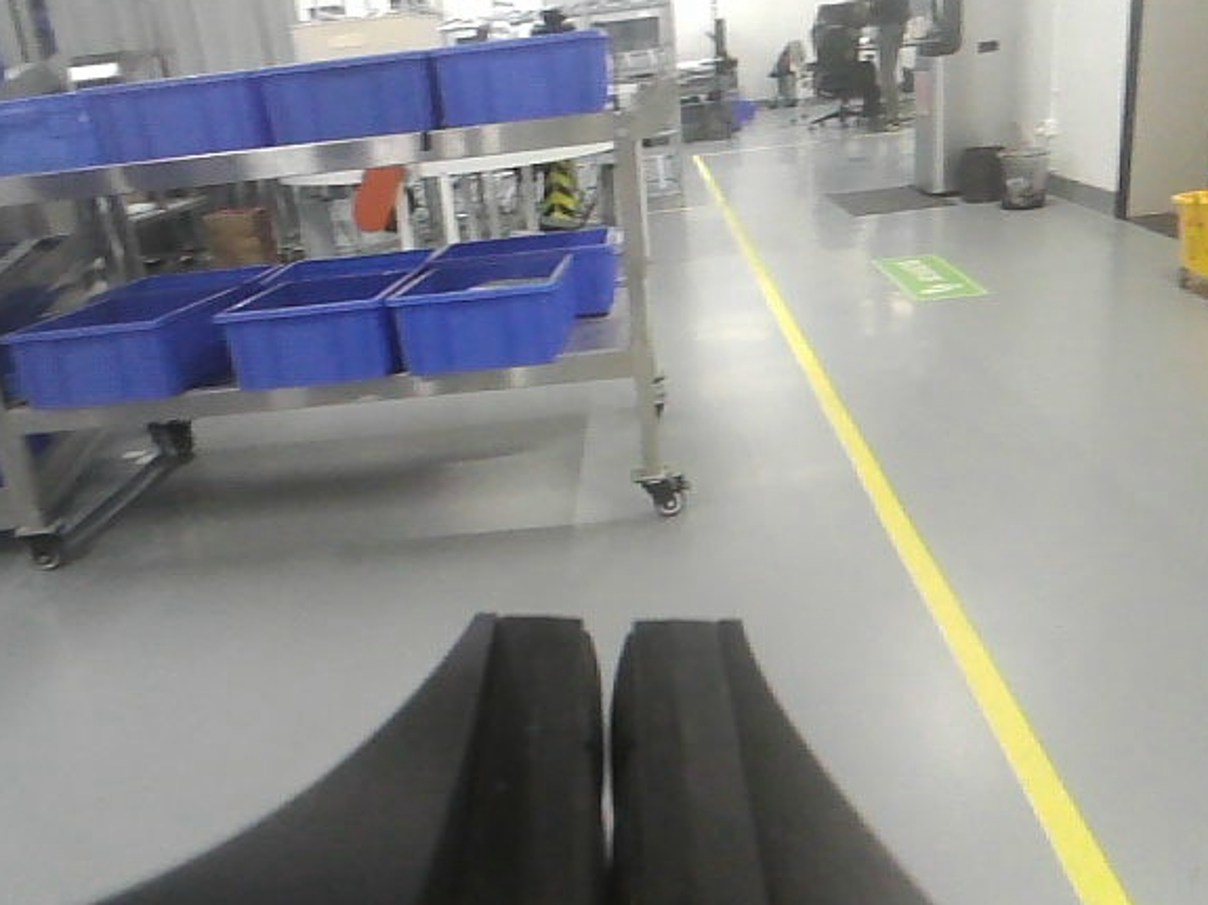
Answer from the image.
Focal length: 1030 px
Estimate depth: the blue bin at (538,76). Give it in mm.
approximately 2068 mm
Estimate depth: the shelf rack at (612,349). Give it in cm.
approximately 223.1 cm
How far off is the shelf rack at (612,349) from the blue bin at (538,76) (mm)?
approximately 573 mm
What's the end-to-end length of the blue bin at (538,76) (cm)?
approximately 34.2 cm
